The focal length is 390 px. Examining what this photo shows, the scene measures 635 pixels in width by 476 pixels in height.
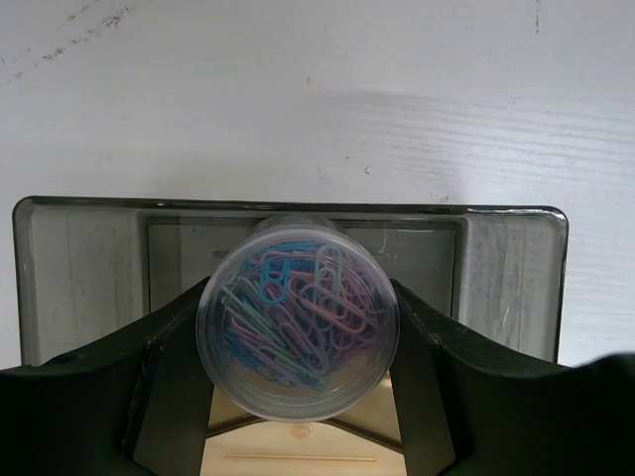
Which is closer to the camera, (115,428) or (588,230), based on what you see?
(115,428)

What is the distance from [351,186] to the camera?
16.9 centimetres

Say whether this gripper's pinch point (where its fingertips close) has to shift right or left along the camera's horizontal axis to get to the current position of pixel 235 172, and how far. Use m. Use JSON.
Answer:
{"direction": "left", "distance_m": 0.031}

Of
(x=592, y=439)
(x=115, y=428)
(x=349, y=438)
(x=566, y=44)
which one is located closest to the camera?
(x=592, y=439)

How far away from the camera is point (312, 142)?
0.166 meters

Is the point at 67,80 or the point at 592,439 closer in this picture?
the point at 592,439

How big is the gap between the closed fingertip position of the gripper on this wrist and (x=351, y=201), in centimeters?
4.5

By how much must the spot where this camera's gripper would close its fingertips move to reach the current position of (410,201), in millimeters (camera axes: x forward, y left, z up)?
(21, -45, 34)

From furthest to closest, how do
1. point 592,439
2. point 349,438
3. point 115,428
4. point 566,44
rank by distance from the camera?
point 349,438 > point 566,44 > point 115,428 > point 592,439

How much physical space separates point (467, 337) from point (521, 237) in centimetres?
10.4

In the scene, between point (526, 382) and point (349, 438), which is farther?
point (349, 438)

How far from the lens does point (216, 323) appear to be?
0.115m

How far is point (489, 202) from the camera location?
0.169 meters

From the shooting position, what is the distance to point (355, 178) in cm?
16.9

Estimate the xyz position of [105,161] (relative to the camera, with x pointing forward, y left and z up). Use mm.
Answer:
(168, 94, 36)

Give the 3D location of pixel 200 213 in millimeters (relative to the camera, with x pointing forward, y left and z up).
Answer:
(172, 53, 13)

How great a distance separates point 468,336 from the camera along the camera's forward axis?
8.8cm

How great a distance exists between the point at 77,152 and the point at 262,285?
4.53 inches

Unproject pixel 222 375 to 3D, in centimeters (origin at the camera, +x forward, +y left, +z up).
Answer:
(11.4, 2.9, -3.9)

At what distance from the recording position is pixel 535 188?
0.168 meters

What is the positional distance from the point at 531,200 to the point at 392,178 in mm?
62

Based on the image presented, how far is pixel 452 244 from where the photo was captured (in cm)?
17.4

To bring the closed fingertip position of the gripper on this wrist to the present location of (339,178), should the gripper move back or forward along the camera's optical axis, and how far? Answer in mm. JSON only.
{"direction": "forward", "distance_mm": 19}

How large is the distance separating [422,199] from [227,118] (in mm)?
91

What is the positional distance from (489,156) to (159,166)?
0.143 meters

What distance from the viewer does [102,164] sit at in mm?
168

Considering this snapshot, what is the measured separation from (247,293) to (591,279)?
0.516ft
